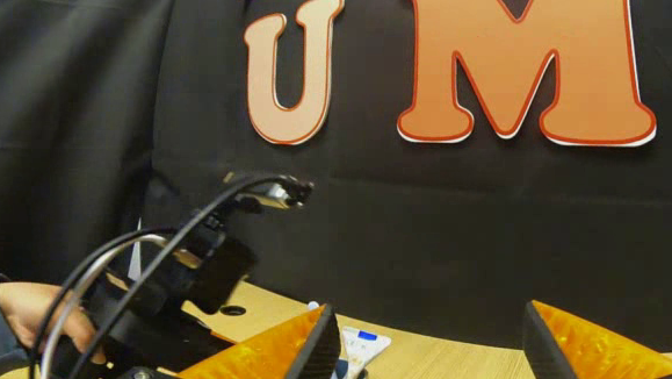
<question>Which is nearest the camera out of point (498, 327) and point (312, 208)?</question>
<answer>The closer one is point (498, 327).</answer>
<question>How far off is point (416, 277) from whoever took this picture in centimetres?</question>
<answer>Around 57 centimeters.</answer>
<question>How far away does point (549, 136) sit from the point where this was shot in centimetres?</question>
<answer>That's 39 centimeters.</answer>
